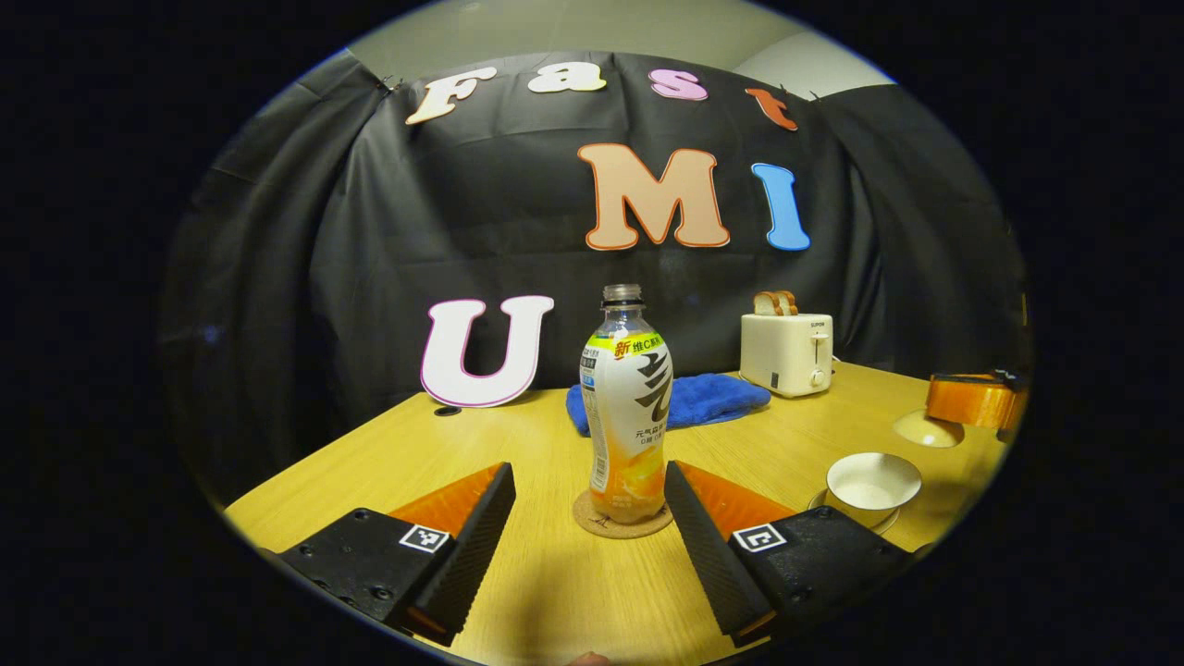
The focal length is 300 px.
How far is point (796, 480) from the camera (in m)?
0.206
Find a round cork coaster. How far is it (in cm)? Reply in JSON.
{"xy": [594, 521], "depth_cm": 19.7}
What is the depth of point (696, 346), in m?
0.673
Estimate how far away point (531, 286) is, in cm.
64.3
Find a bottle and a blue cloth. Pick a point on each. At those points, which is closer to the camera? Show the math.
Bottle: pixel (626, 368), depth: about 15.8 cm
Blue cloth: pixel (713, 399), depth: about 41.5 cm
Compare the depths: 15.8 < 41.5
Closer to the camera: bottle
